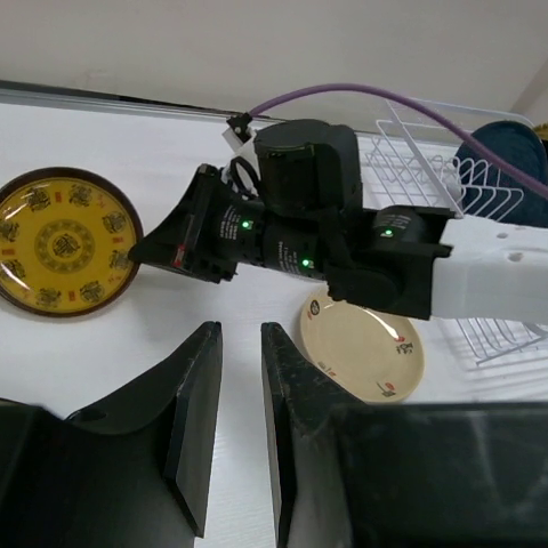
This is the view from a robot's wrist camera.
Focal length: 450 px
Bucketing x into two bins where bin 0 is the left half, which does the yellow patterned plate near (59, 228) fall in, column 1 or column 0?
column 0
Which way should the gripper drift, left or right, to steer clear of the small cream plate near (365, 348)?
left
